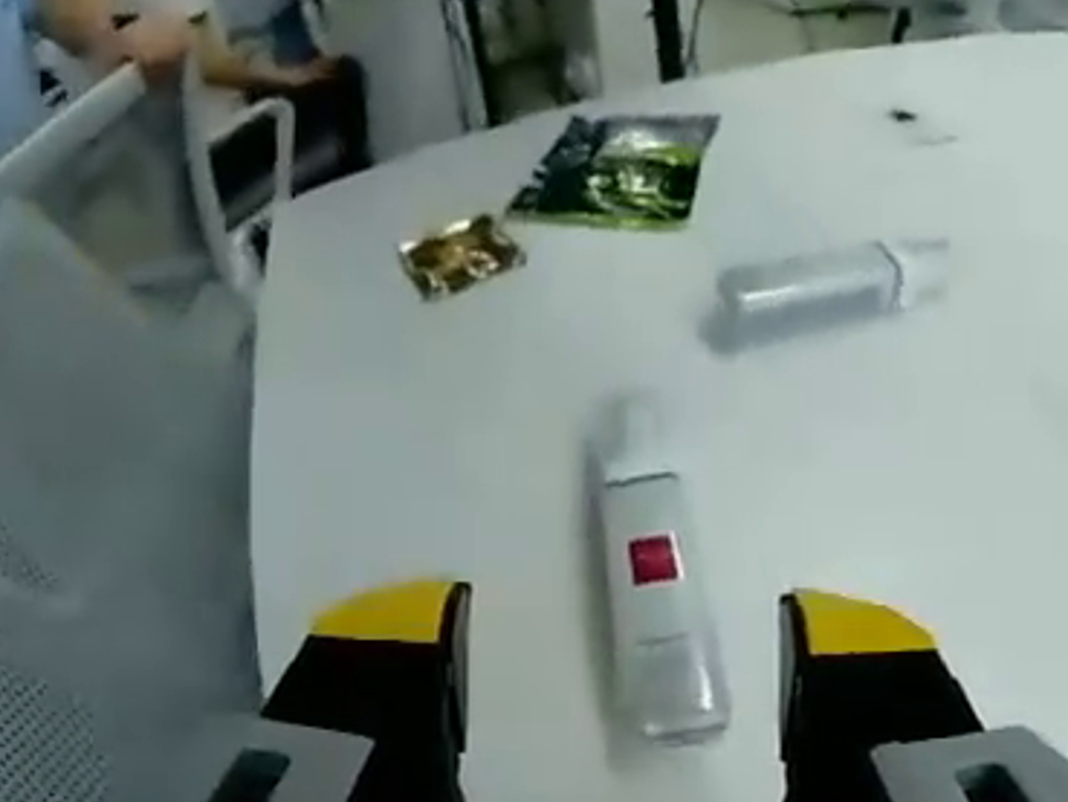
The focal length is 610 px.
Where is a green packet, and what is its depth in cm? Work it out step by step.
Position in the image: (615, 172)
Edge pixels: (534, 172), (698, 172)
Span in pixels = 698 - 534 = 164 px
Physical span ≈ 11.1 cm
Depth = focal length · physical span / span in pixels = 610 · 11.1 / 164 = 41.3 cm
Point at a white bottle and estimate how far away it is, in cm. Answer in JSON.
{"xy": [667, 644], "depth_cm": 14.6}
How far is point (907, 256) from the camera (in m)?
0.26
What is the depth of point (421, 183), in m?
0.42
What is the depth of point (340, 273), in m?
0.35
